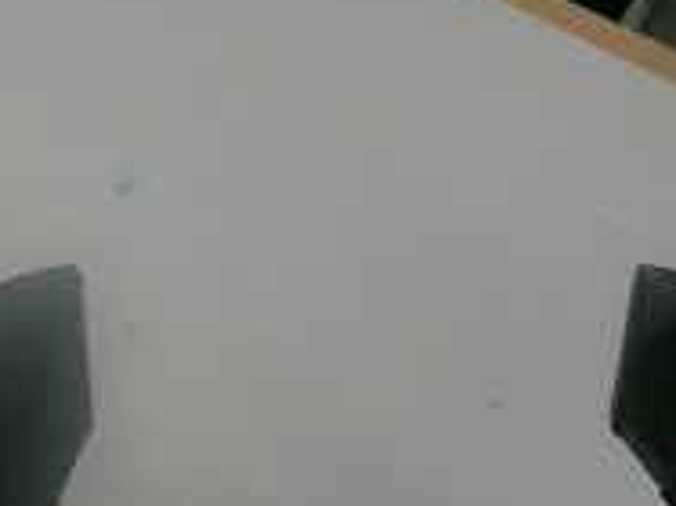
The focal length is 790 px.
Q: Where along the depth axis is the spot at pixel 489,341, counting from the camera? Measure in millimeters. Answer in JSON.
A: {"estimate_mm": 235}
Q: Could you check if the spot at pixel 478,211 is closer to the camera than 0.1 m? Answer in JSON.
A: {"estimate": false}
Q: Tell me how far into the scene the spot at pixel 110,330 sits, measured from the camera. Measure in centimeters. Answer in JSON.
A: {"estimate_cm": 20.1}
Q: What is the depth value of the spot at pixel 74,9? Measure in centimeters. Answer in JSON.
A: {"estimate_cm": 31.8}
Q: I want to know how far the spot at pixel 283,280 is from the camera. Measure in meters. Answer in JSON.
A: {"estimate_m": 0.232}
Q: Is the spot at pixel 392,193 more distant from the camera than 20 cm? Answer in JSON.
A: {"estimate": true}
